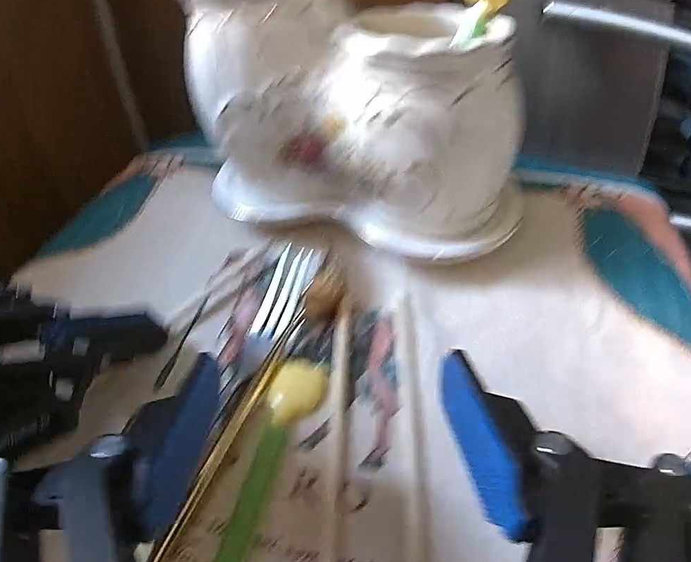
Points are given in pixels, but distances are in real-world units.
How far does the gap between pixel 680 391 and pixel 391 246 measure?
162 mm

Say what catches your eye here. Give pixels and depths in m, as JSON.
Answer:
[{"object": "spoon", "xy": [248, 496], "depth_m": 0.147}]

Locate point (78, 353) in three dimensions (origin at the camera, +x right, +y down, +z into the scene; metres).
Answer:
(-0.108, 0.031, 0.149)

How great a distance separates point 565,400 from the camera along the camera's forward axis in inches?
6.37

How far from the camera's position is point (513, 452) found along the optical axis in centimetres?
7.6

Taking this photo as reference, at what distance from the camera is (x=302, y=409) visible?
6.84 inches

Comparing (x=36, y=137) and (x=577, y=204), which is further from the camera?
(x=36, y=137)

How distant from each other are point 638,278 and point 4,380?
0.297 m

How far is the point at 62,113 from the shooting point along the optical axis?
0.418m

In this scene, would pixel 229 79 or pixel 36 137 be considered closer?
pixel 229 79

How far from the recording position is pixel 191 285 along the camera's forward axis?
0.763 feet

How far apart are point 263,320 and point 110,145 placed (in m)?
0.466

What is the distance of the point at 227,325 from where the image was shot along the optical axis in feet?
0.689

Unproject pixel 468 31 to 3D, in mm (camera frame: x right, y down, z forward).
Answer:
(61, -120, 178)

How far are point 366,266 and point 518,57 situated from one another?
0.313m

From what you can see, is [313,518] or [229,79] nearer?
[313,518]

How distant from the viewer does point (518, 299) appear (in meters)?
0.203

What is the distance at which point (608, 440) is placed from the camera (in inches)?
5.67
